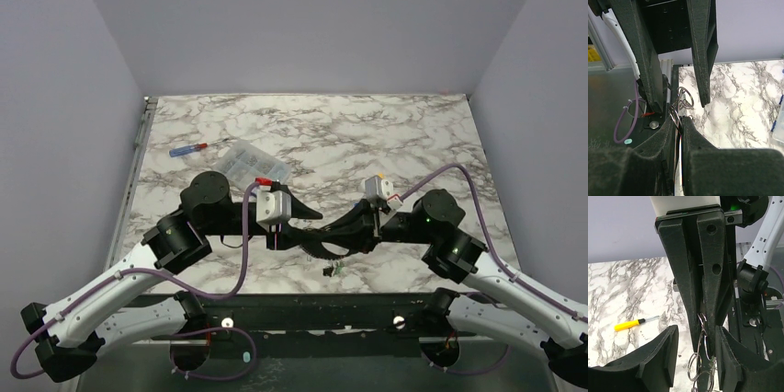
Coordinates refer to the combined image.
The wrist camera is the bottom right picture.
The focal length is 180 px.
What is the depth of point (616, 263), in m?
0.792
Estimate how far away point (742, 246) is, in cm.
75.1
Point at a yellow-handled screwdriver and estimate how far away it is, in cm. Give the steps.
Position in the image: (630, 325)
Opposite edges: (614, 328), (659, 316)
Apparent size = sqrt((659 - 614)^2 + (328 - 316)^2) = 47 px
Real size: about 14.5 cm
Depth = focal length * real size / apparent size = 180 * 14.5 / 47 = 55.5 cm
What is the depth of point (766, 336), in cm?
50.3
